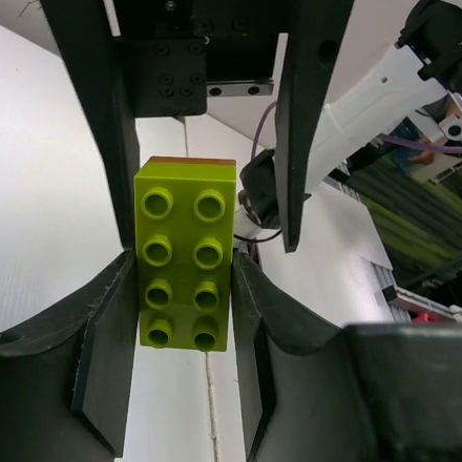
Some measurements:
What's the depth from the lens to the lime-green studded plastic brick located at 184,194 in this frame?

128 millimetres

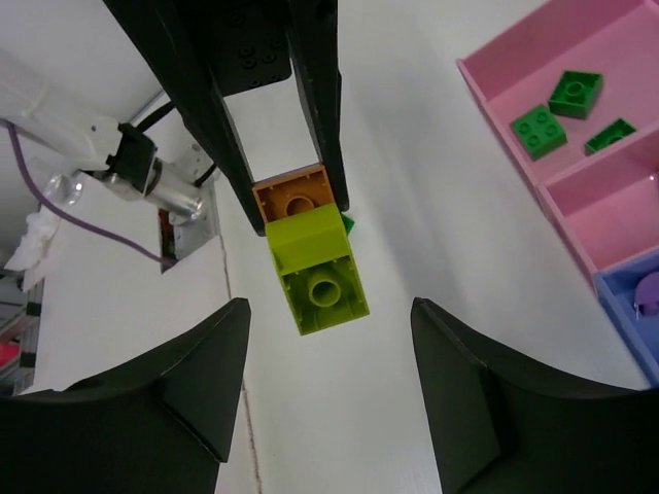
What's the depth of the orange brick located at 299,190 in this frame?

178 millimetres

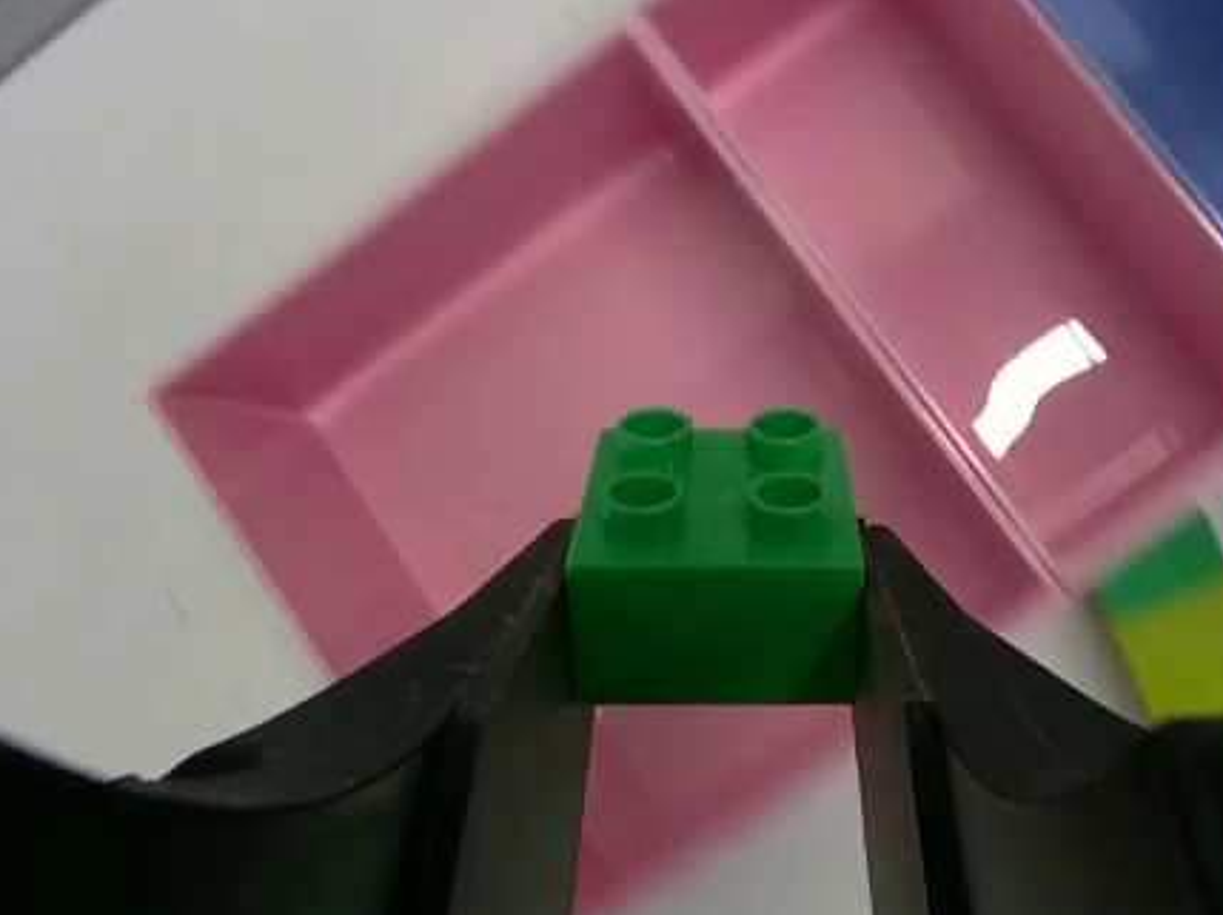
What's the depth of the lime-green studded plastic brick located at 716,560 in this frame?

119 millimetres

